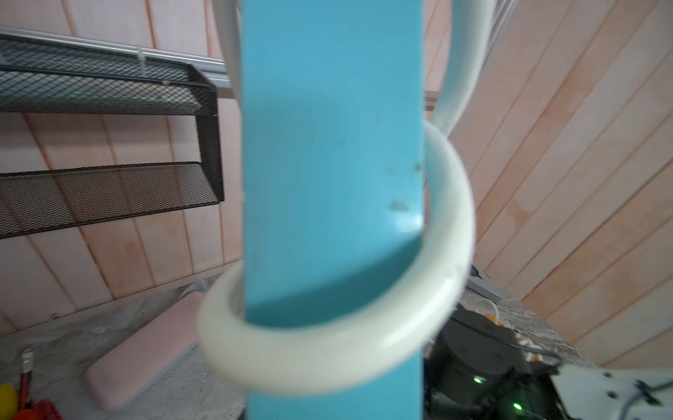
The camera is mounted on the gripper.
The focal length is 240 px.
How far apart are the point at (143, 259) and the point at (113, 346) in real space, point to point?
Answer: 13.0cm.
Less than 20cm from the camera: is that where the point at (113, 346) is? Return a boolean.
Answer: False
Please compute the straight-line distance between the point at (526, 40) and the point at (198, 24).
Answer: 74.1cm.
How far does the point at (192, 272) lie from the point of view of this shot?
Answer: 48.5cm.
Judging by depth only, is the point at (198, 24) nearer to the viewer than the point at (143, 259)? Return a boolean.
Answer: True
